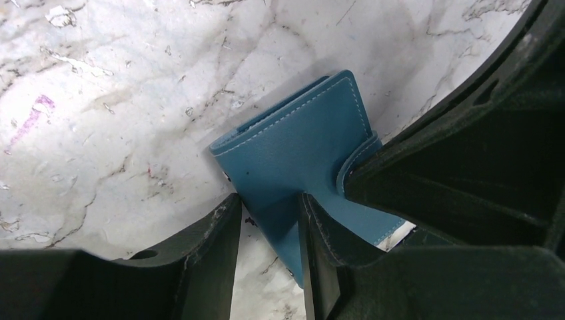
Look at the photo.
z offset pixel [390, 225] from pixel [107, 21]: 0.060 m.
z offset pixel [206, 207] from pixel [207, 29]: 0.021 m.
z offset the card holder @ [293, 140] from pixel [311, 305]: 0.039 m.
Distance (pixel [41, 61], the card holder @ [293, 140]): 0.104 m.
